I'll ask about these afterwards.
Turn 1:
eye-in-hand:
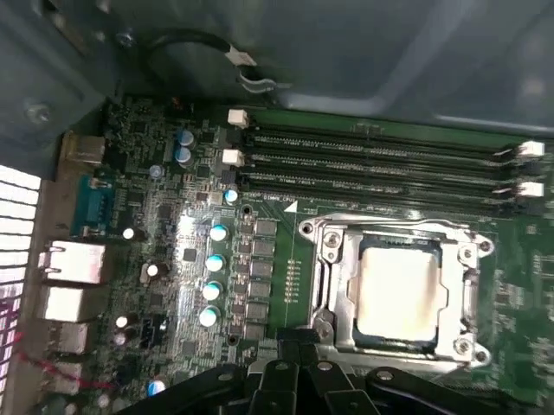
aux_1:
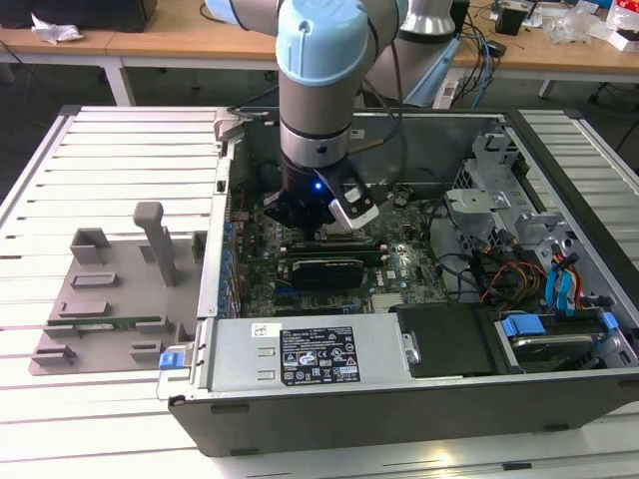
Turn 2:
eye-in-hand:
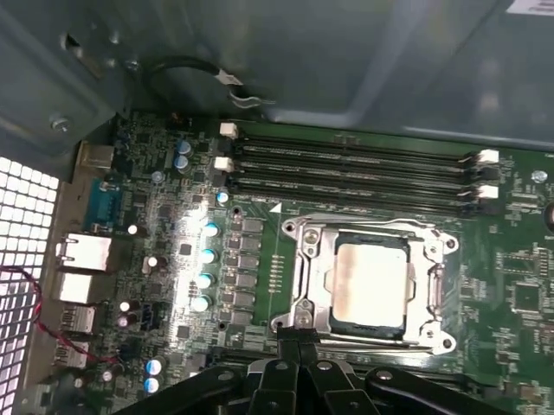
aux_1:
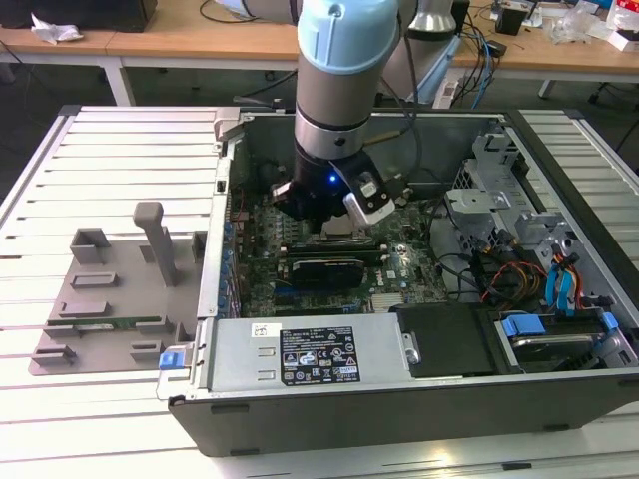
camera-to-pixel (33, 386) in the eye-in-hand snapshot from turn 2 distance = 16.5 centimeters.
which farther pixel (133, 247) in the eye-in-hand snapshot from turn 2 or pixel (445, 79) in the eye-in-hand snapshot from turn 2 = Pixel (133, 247) in the eye-in-hand snapshot from turn 2.
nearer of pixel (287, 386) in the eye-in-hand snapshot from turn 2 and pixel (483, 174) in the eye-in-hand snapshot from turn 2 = Pixel (287, 386) in the eye-in-hand snapshot from turn 2.
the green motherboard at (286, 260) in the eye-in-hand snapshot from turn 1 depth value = 18.0 centimeters.
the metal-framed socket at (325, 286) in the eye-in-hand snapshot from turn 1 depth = 17.5 centimeters.
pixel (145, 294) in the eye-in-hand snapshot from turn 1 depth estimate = 17.7 centimeters.
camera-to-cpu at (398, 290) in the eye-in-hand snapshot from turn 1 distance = 17.2 centimeters.
